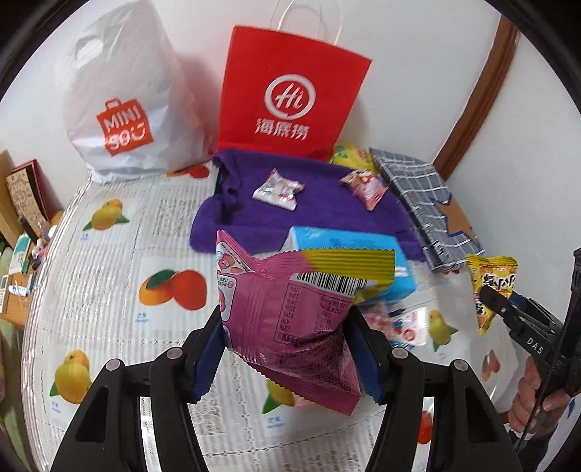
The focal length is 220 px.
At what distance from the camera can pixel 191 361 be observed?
0.068 m

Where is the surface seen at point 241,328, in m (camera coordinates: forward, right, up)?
(0.094, -0.020, -0.034)

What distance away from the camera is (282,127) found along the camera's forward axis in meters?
0.357

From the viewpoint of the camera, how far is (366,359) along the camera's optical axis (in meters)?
0.076

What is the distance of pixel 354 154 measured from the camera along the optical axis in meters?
0.471

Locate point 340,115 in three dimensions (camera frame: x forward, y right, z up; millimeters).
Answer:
(345, 99, 250)

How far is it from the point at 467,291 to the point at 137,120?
0.678m

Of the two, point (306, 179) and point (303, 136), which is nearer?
point (303, 136)

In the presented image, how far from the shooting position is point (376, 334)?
8.3 cm

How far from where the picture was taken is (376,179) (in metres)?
0.393

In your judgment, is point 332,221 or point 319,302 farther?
point 332,221

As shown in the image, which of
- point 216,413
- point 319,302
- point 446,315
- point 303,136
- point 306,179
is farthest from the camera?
point 306,179

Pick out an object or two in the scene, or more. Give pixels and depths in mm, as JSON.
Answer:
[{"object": "desk", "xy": [108, 289], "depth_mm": 201}, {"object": "pink snack packet", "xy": [291, 327], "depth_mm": 90}]

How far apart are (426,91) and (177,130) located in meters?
0.610

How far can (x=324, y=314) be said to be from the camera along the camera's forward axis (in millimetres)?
93

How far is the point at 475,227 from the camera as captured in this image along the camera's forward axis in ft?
1.677

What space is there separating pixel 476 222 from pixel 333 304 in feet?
2.353

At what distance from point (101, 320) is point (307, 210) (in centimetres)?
33.6
